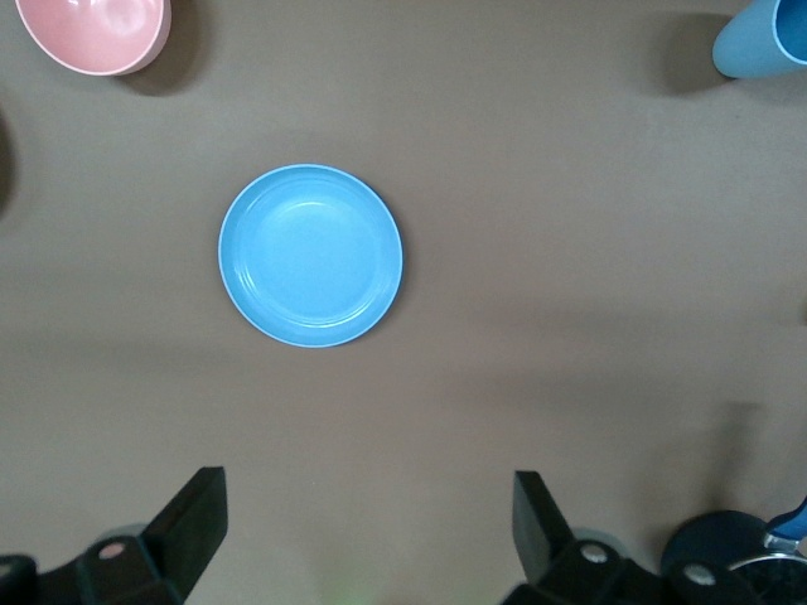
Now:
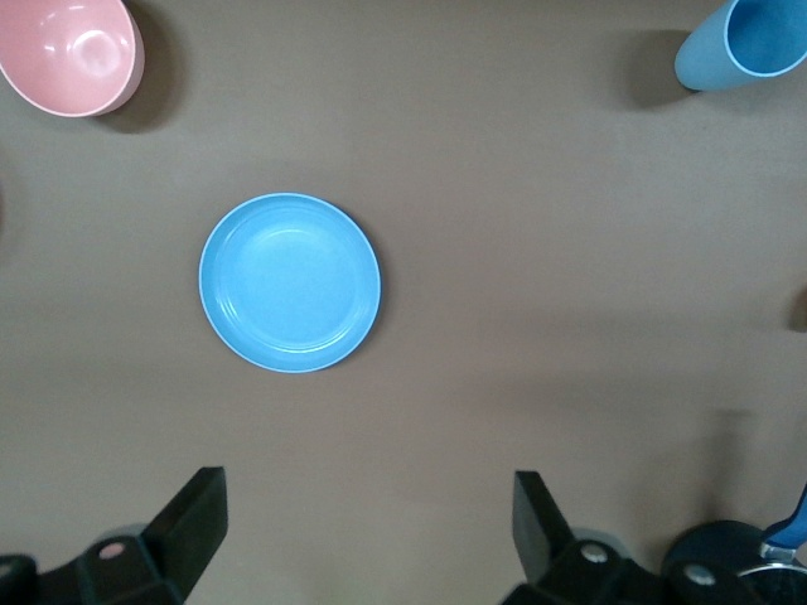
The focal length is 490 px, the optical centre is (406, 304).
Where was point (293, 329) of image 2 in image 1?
[311, 303]
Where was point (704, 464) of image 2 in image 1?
[712, 454]
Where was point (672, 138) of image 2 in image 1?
[704, 126]
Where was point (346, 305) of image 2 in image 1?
[365, 281]
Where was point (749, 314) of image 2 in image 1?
[768, 308]
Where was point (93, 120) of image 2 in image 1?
[115, 80]
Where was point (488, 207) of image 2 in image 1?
[514, 188]
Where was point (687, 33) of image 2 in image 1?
[729, 17]
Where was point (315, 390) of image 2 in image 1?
[330, 365]
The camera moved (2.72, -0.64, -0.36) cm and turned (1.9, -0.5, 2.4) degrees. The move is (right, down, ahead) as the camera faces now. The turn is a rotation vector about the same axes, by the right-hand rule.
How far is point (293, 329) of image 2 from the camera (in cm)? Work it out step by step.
Match in image 1: (311, 303)
Lens distortion: small
Corrected for the turn = (311, 303) rotated by (-1.9, 0.5, -2.4) degrees = (316, 323)
Disparity in x = 316 - 293 = 23 px
Pixels from centre = 316 - 406 = -90 px
Depth = (focal length * move right - pixels from centre * move ahead) / disparity = (490 * 2.72 - (-90) * (-0.36)) / 23 = (1332.8 - 32.4) / 23 = 1300.4 / 23 = 56.5 cm
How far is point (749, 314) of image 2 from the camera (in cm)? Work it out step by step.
Match in image 1: (768, 308)
Lens distortion: small
Corrected for the turn = (768, 308) rotated by (-1.9, 0.5, -2.4) degrees = (775, 309)
Disparity in x = 775 - 749 = 26 px
Pixels from centre = 775 - 406 = 369 px
Depth = (focal length * move right - pixels from centre * move ahead) / disparity = (490 * 2.72 - 369 * (-0.36)) / 26 = (1332.8 - (-132.84)) / 26 = 1465.64 / 26 = 56.4 cm
